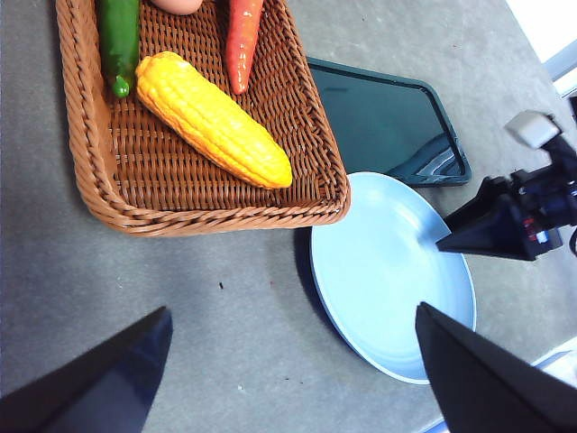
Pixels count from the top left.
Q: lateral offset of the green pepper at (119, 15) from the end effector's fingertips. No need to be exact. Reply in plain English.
It's 5 in left.

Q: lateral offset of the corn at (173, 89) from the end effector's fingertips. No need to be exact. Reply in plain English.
It's 3 in left.

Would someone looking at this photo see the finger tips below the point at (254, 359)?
No.

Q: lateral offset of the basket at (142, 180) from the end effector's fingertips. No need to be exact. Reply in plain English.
It's 4 in left.

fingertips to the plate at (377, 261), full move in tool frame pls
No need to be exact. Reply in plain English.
It's 3 in right, 4 in down and 10 in forward.

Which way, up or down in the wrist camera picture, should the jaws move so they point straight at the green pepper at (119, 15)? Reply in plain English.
The gripper should go up.

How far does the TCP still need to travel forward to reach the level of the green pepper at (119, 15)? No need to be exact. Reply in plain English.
Roughly 10 in ahead of the tips.

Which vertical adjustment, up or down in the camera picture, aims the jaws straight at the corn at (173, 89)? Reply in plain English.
Up.

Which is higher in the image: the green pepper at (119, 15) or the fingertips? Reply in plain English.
In the image, the green pepper at (119, 15) appears higher than the fingertips.

